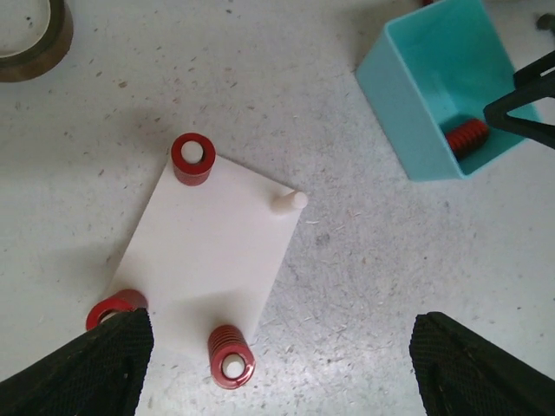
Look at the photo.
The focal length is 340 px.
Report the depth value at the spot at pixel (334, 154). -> 33.0 centimeters
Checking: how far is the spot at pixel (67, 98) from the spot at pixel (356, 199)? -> 26.8 centimeters
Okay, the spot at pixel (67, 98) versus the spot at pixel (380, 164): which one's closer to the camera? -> the spot at pixel (67, 98)
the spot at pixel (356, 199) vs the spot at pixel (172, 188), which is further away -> the spot at pixel (356, 199)
